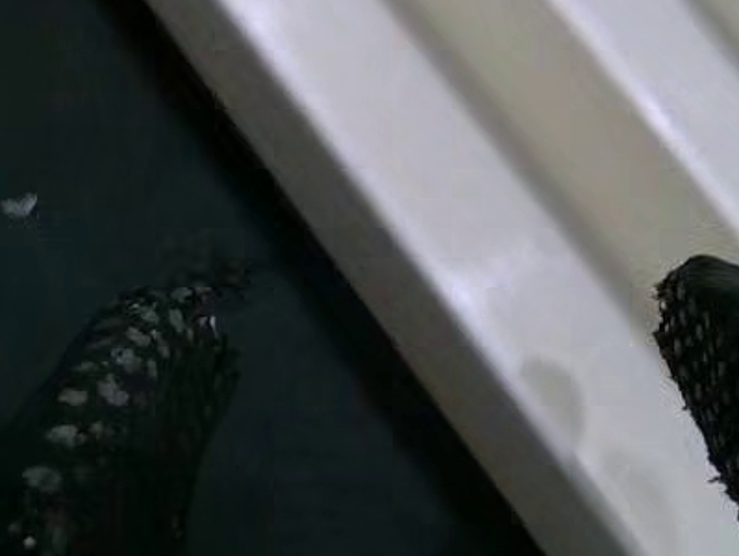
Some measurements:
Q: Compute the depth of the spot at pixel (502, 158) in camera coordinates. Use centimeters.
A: It's about 14.7 centimeters away.
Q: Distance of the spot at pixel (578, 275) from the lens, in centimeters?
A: Estimated at 14.1 centimeters.
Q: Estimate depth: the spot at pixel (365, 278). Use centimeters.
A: The spot at pixel (365, 278) sits about 14.1 centimeters away.
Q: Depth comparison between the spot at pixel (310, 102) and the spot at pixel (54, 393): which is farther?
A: I think the spot at pixel (310, 102).
